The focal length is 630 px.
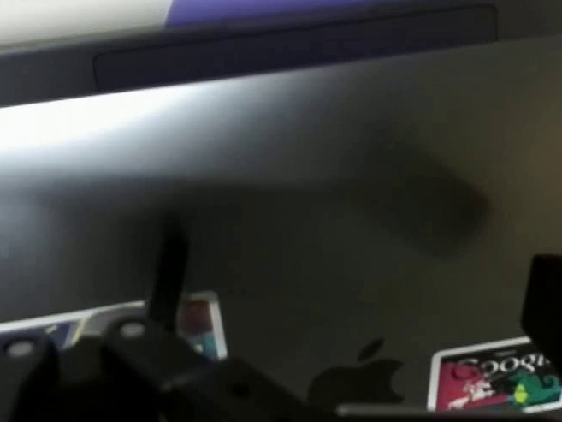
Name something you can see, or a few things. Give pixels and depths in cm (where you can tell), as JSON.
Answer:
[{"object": "stickers", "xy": [497, 378]}, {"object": "dark logo", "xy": [354, 383]}, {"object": "lid", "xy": [249, 156], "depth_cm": 15.4}]

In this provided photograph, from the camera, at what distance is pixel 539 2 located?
8.61 inches

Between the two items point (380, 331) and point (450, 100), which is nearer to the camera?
point (450, 100)

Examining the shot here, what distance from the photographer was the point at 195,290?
0.546ft

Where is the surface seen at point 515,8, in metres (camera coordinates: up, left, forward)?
(0.069, -0.080, 0.218)

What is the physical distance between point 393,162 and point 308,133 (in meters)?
0.023

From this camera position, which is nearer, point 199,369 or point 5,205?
point 199,369

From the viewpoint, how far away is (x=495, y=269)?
176mm

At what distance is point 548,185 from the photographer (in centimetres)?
16.8

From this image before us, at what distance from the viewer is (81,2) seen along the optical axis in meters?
0.204

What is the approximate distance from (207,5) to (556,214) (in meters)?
0.127

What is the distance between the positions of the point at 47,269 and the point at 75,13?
0.306ft

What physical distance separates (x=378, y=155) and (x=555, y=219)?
5.4 cm

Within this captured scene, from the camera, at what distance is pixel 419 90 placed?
15.3 centimetres

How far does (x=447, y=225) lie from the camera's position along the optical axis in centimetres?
16.9

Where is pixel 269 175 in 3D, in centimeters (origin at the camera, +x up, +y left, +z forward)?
(0.9, 0.3, 15.7)

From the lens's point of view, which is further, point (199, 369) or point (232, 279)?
point (232, 279)

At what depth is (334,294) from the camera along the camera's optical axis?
0.173 m
